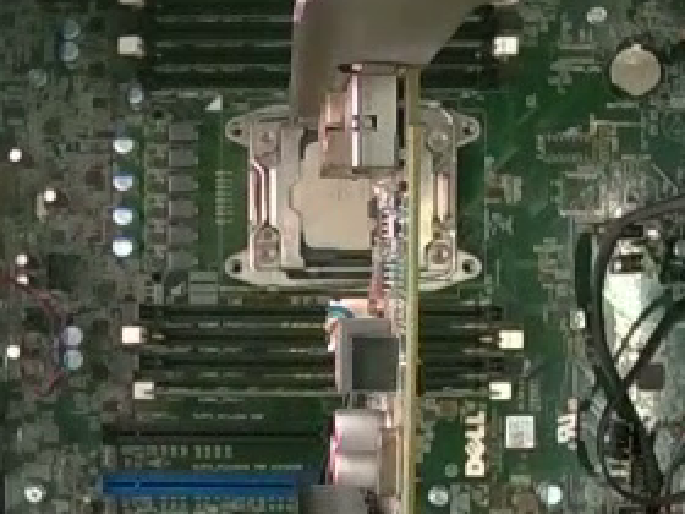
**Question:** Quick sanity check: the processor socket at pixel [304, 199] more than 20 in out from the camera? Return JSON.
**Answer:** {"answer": false}

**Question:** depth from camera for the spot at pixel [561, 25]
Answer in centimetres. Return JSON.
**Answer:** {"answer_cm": 40.2}

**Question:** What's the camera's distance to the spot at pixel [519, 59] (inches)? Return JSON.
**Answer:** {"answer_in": 15.4}

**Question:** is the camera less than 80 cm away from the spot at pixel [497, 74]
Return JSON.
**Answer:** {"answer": true}

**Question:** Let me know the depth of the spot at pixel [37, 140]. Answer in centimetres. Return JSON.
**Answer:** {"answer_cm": 39.5}

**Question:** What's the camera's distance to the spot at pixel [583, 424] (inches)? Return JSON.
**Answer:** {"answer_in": 15.4}

